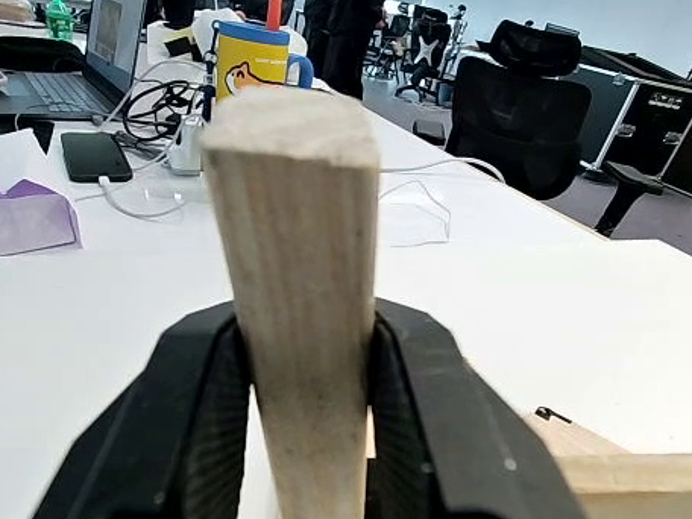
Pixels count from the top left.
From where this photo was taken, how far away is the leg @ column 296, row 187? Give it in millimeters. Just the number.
65
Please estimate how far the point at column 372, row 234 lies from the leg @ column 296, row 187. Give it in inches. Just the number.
0.6
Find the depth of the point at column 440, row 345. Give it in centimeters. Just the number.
7.3
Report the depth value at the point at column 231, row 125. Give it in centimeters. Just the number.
6.5
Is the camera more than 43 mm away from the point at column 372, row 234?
Yes.
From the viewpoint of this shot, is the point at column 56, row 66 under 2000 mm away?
Yes.
